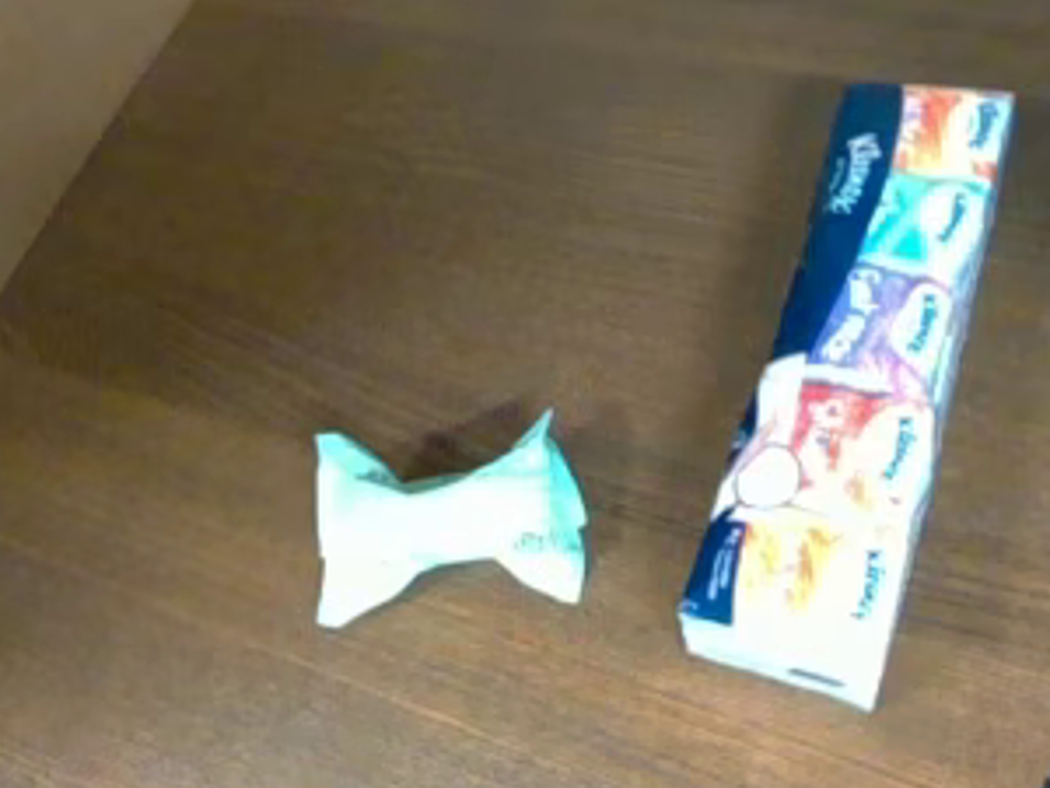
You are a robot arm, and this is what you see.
The colourful long box — how wide is it in reality? Give it in mm. No need to be exact. Answer in JSON.
=> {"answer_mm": 67}
